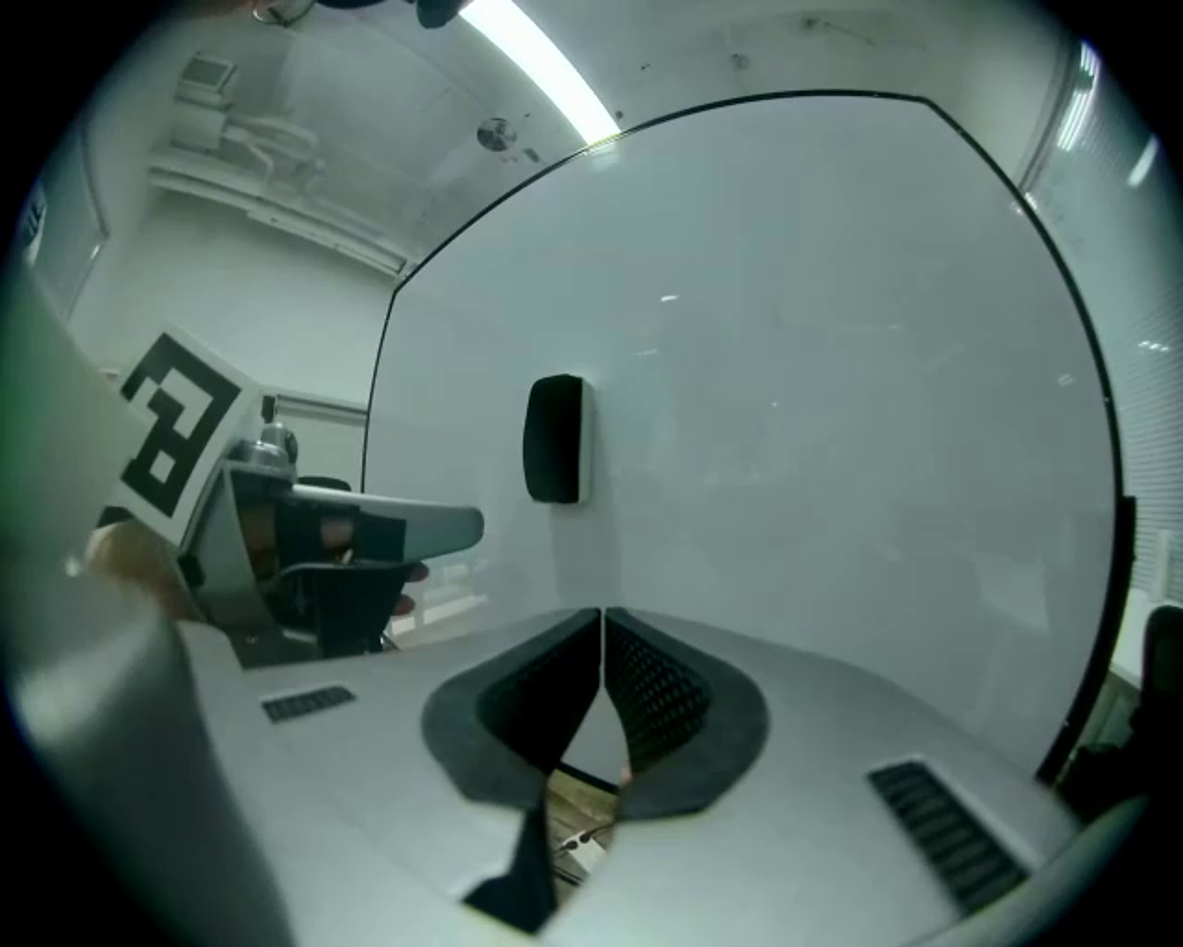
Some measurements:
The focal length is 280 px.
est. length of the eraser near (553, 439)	103 mm.
